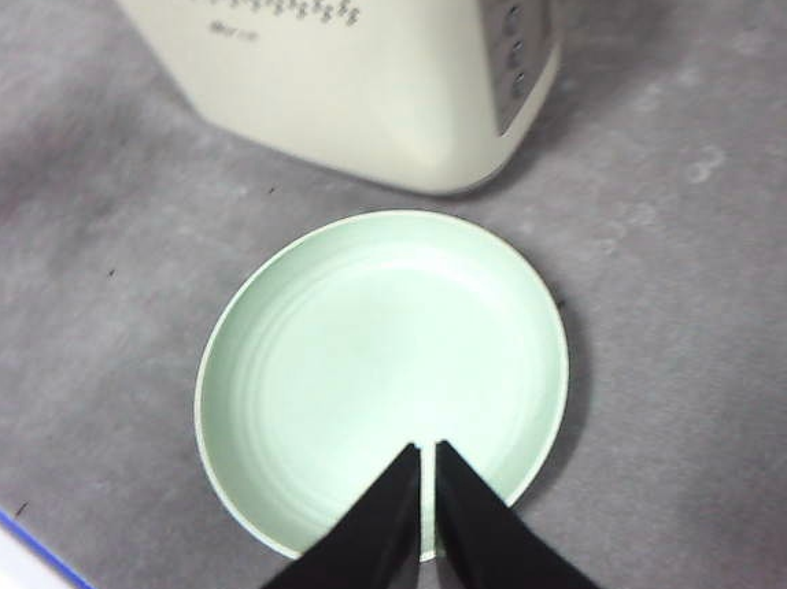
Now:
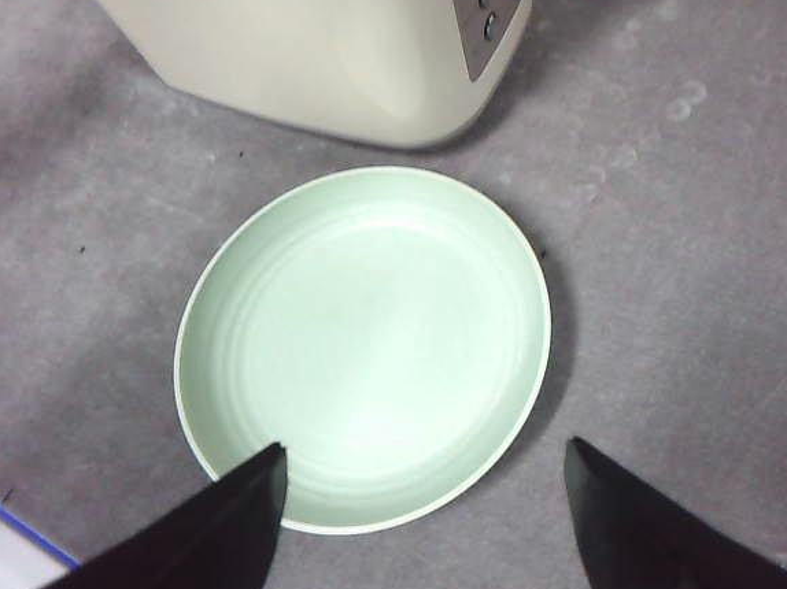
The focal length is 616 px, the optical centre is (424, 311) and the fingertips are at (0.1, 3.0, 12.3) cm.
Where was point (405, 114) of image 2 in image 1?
[432, 161]
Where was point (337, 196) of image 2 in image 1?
[363, 236]
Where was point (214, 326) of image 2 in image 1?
[236, 355]
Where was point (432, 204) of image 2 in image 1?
[455, 249]
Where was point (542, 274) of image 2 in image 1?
[560, 323]
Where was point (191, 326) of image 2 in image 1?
[214, 354]
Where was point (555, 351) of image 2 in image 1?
[570, 400]
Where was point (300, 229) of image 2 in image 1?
[326, 266]
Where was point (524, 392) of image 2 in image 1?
[538, 441]
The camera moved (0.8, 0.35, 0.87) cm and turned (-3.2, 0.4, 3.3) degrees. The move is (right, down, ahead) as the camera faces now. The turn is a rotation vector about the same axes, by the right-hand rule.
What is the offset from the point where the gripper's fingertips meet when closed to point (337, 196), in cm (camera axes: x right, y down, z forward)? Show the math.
Same point in image 1: (363, 236)
Lens distortion: small, but there's too little parallax to triangulate reliably
Estimated depth ≈ 36.2 cm
Right of the camera = (x - centre x) × depth / focal length = (337 - 424) × 36.2 / 616 = -5.1 cm
Down from the camera = (y - centre y) × depth / focal length = (196 - 311) × 36.2 / 616 = -6.8 cm
From the fingertips = (right, down, depth) - fingertips = (-5.1, -6.8, 36.2) - (0.1, 3.0, 12.3) = (-5.2, -9.8, 23.9) cm
Between the fingers? no
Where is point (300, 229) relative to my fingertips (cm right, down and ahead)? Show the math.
Same point in image 1: (326, 266)
Lens distortion: small, but there's too little parallax to triangulate reliably
Estimated depth ≈ 36.2 cm
Right of the camera = (x - centre x) × depth / focal length = (300 - 424) × 36.2 / 616 = -7.3 cm
Down from the camera = (y - centre y) × depth / focal length = (229 - 311) × 36.2 / 616 = -4.8 cm
From the fingertips = (right, down, depth) - fingertips = (-7.3, -4.8, 36.2) - (0.1, 3.0, 12.3) = (-7.4, -7.8, 23.9) cm
Between the fingers? no
